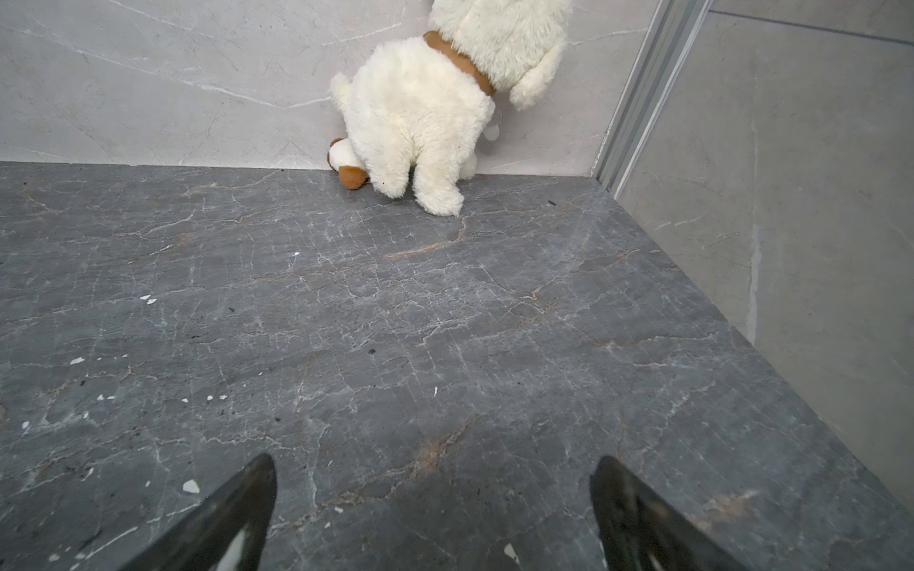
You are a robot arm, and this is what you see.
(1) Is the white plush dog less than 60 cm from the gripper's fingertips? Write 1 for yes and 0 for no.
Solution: 1
